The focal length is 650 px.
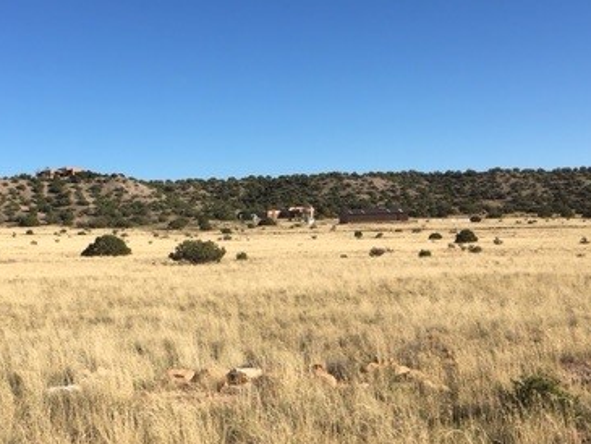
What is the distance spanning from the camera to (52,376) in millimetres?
9066

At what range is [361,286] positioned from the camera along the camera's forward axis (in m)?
21.1

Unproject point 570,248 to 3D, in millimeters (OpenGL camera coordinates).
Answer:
(16270, -1674, -40807)

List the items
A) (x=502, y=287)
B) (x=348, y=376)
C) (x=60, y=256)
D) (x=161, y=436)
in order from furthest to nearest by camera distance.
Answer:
(x=60, y=256) → (x=502, y=287) → (x=348, y=376) → (x=161, y=436)

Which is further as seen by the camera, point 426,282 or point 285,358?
point 426,282

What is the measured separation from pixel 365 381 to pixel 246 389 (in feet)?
5.29

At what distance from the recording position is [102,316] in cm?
1506

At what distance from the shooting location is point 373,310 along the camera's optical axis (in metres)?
15.6

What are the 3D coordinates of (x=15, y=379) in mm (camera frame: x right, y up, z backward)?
(-4013, -2271, -8879)

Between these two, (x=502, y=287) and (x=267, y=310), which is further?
(x=502, y=287)

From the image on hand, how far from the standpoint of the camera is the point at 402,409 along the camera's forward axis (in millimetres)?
7179

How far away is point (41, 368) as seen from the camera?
9186mm

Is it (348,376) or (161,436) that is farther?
(348,376)

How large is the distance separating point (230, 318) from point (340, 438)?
348 inches

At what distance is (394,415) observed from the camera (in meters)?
7.02

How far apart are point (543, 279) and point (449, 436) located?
59.3ft

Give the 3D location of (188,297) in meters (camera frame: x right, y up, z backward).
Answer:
(-3.12, -2.20, -18.58)

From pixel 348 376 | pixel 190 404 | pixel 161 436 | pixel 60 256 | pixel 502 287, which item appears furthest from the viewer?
pixel 60 256

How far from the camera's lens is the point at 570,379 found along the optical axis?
9018 mm

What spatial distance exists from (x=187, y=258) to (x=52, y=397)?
2678cm

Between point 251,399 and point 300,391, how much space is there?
1.96 feet

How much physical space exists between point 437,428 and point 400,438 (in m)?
0.52

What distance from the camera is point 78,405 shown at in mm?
7326
